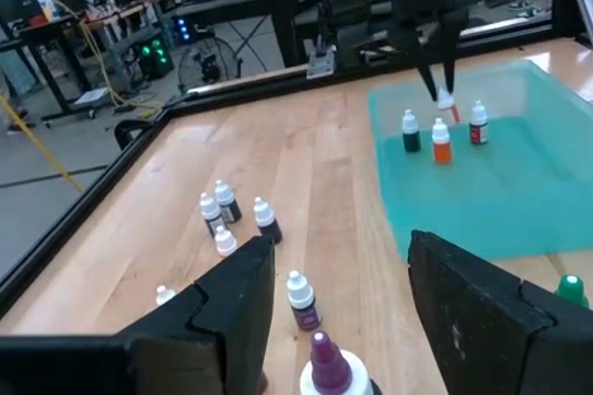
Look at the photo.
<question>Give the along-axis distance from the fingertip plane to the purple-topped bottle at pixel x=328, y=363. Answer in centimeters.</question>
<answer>1.7</answer>
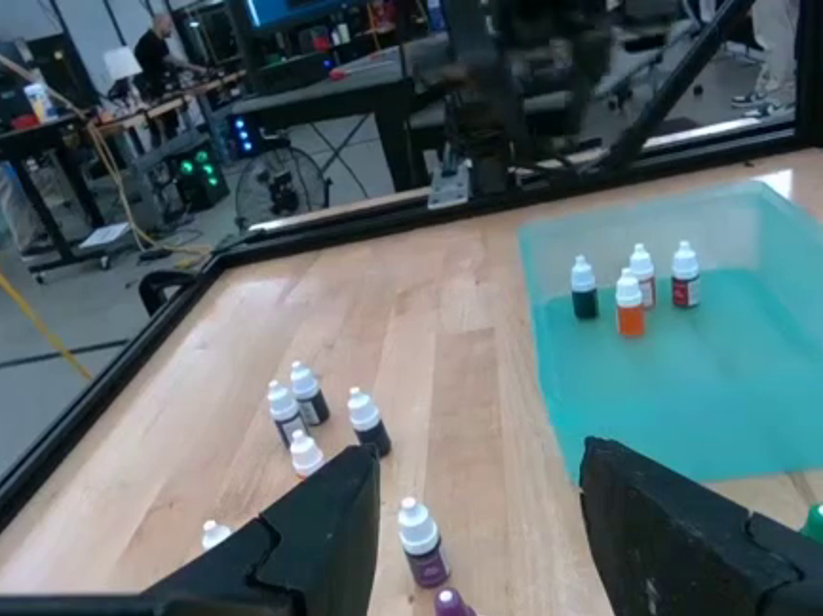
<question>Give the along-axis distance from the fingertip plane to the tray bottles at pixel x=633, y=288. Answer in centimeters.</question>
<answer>31.5</answer>
